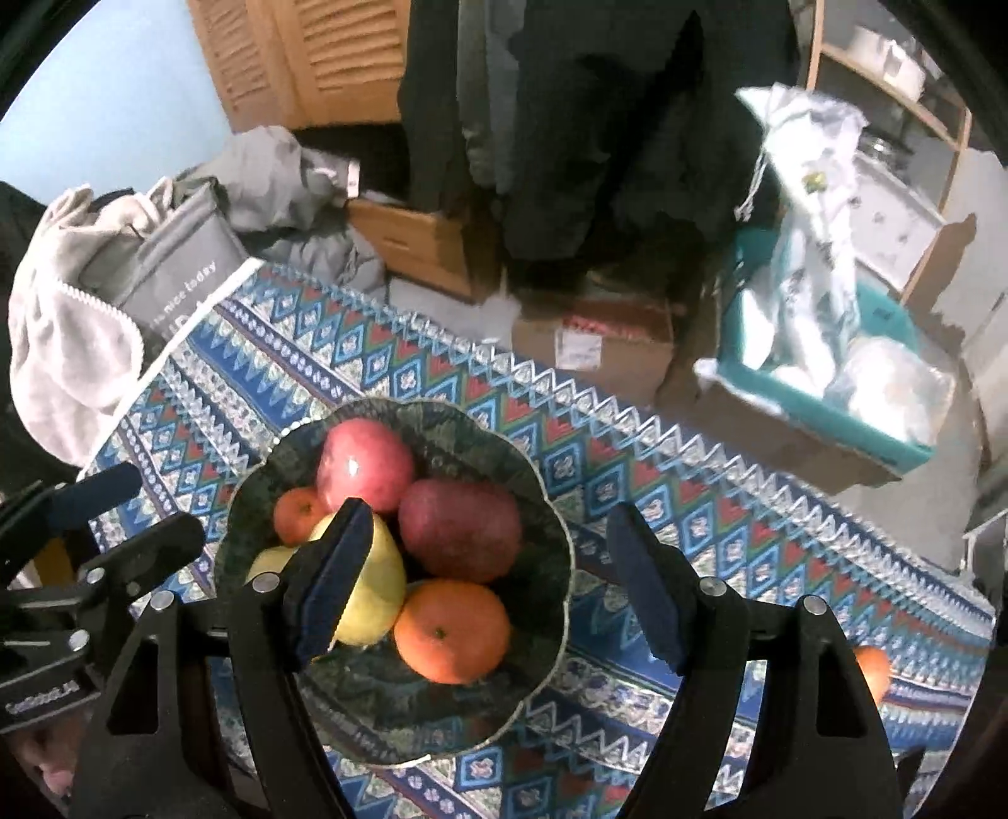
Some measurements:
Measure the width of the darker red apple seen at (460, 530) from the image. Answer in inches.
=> 2.8 in
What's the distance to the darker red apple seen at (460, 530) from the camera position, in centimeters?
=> 19.9 cm
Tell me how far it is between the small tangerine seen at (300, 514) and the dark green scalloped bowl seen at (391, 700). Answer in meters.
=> 0.144 m
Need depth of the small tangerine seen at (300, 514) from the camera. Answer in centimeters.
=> 23.6 cm
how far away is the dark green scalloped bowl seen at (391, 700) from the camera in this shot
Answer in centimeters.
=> 20.2 cm
